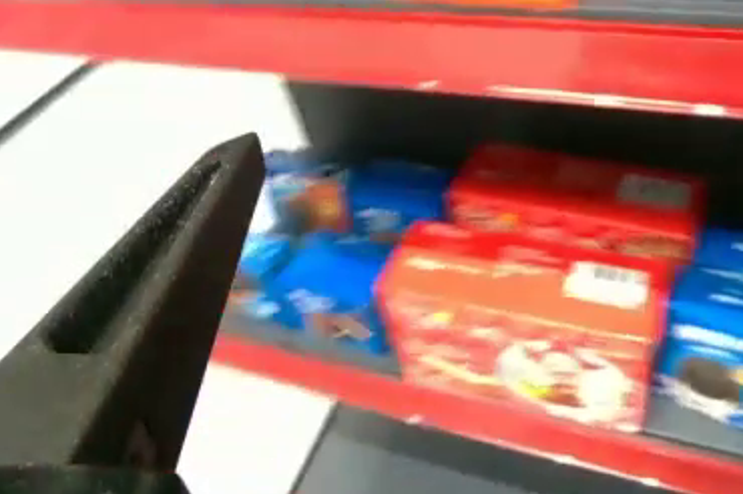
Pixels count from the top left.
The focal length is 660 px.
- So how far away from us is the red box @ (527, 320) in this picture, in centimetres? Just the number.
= 64.5
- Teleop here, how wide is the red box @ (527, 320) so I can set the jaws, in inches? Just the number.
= 7.3
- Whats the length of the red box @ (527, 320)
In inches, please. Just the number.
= 11.4
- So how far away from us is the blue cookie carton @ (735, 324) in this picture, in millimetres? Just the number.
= 608
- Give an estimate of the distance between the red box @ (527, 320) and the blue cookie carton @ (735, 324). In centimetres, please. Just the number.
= 19.4
